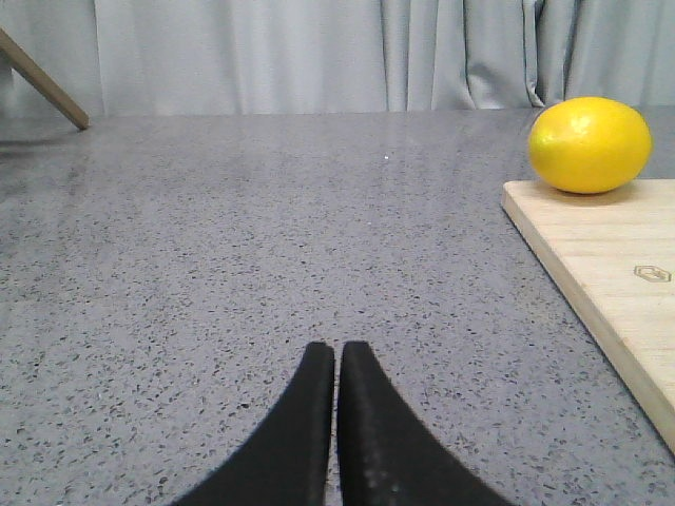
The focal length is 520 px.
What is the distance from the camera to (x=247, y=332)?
0.26 meters

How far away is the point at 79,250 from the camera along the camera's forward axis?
350 mm

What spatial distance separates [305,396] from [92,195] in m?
0.41

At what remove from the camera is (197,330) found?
0.871 ft

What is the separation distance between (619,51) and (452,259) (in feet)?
1.75

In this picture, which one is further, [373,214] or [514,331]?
[373,214]

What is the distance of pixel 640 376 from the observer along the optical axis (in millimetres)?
209

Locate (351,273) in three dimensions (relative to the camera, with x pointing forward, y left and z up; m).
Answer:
(0.312, -0.008, -0.025)

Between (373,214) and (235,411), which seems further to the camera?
(373,214)

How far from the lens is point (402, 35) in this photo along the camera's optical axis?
2.193 ft

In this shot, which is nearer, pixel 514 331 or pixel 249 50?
pixel 514 331

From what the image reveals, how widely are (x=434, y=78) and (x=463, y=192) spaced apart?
0.30 m

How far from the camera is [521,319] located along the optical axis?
0.877ft

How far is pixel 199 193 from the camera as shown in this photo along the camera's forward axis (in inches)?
17.40

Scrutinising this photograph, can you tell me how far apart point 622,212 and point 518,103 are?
0.40 metres

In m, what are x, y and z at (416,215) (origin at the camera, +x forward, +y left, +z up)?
(0.388, -0.058, 0.012)

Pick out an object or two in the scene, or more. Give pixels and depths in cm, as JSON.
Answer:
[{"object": "lemon", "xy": [590, 144], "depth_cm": 32.5}]

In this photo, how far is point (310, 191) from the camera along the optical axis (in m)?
0.44
